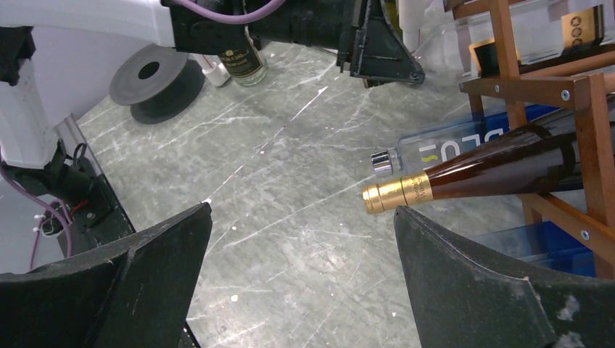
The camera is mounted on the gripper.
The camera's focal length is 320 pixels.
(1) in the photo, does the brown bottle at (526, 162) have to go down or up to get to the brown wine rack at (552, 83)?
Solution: up
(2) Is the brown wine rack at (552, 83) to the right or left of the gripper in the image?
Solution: right
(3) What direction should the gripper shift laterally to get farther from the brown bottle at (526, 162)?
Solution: left
